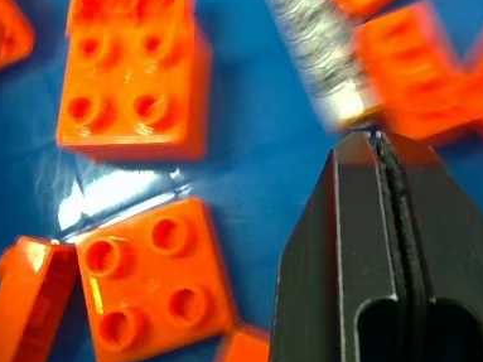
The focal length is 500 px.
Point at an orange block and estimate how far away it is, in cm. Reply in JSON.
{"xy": [158, 297], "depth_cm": 11.1}
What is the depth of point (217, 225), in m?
0.127
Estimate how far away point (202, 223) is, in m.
0.117
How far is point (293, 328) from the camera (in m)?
0.058
